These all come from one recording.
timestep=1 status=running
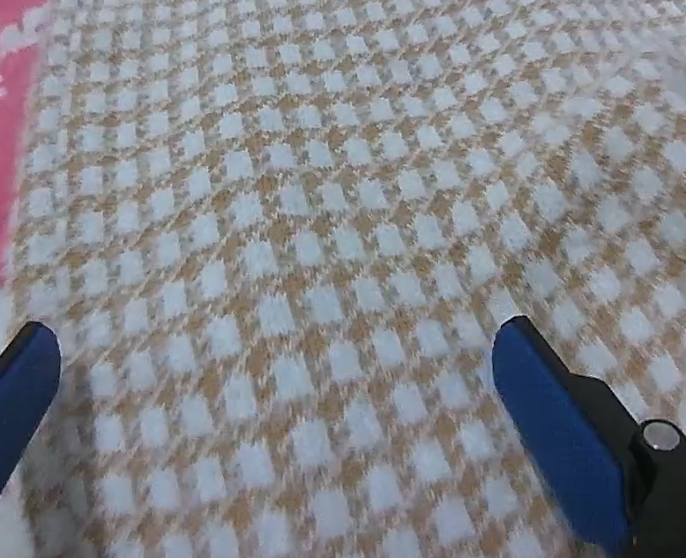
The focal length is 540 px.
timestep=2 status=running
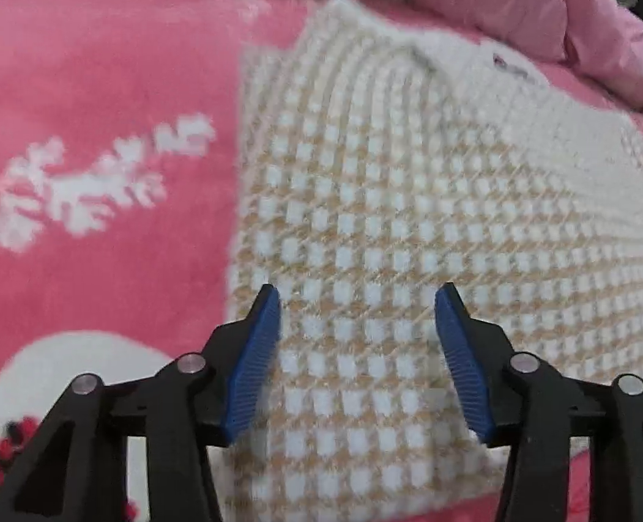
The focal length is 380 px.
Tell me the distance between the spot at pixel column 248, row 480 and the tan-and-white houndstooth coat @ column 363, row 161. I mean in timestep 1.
0.081 m
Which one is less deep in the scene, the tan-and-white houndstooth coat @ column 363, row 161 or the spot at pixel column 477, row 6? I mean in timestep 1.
the tan-and-white houndstooth coat @ column 363, row 161
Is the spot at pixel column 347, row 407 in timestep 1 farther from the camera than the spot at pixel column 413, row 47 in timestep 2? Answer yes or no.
no
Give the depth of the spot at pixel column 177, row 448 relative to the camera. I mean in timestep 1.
0.107 m
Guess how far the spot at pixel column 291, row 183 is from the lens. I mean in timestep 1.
0.131 m
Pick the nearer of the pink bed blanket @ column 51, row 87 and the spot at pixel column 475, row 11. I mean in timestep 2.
the pink bed blanket @ column 51, row 87
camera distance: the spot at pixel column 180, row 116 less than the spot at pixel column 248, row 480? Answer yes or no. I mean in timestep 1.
no
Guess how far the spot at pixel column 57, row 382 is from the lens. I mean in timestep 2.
0.122 m
